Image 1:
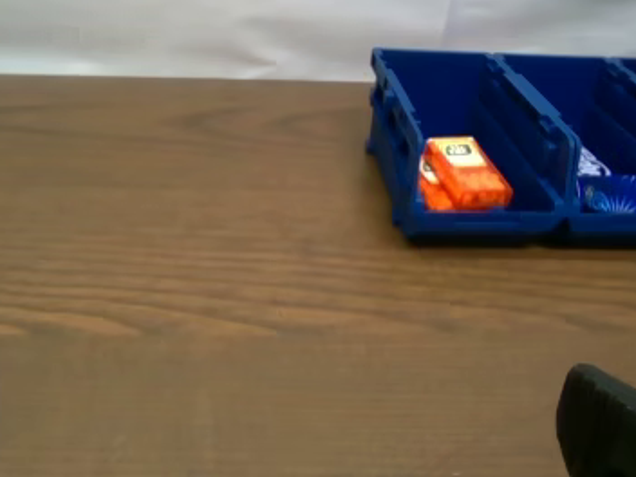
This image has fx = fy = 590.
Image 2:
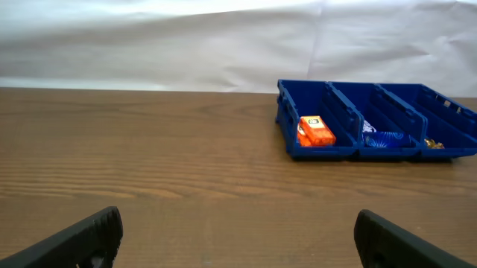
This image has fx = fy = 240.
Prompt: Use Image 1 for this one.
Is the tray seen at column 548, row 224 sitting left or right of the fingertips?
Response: Right

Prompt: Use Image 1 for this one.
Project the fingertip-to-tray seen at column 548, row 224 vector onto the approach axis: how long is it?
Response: 0.259 metres

